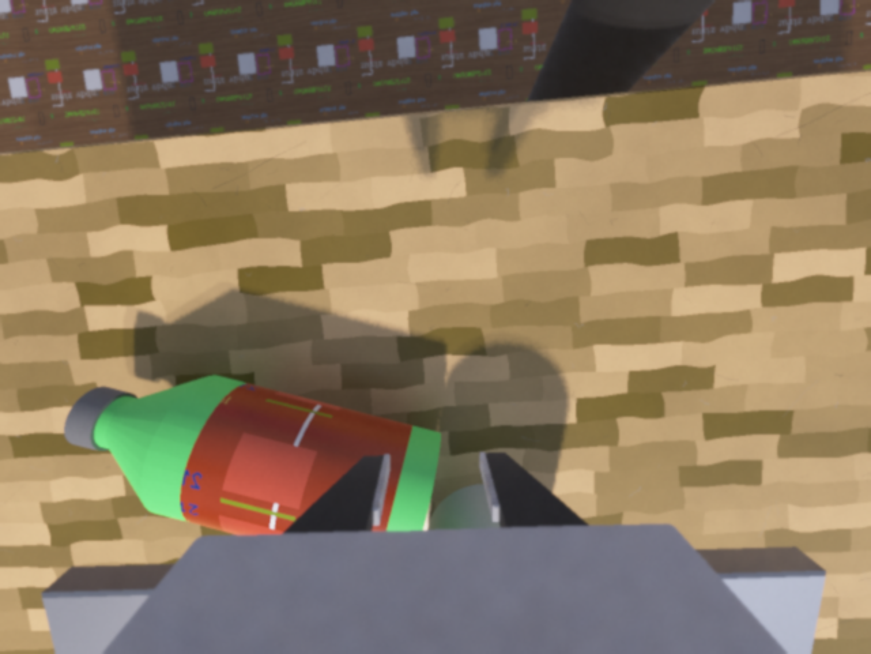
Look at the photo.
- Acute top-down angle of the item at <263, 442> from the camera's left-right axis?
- 14°.
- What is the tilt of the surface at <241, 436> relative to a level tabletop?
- 42°.
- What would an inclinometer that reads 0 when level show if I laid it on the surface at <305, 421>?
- 67°.
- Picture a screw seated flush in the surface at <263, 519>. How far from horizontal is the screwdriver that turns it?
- 78°.
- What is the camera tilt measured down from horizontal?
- 83°.
